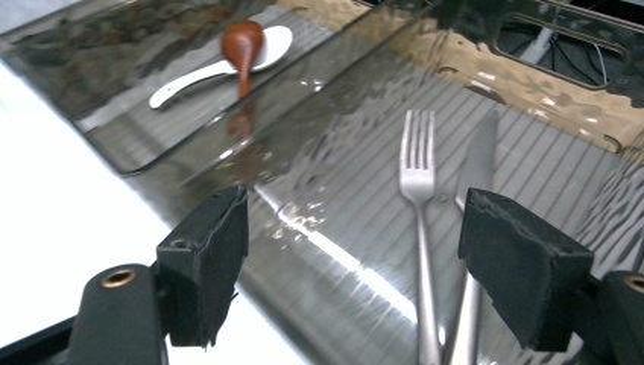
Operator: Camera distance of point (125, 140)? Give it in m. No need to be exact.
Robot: 0.26 meters.
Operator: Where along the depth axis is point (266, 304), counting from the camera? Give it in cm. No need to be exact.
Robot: 19 centimeters.
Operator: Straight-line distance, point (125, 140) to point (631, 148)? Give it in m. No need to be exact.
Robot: 0.37 meters.
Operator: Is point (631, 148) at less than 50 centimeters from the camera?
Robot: Yes.
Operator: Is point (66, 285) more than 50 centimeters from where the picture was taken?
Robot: No.
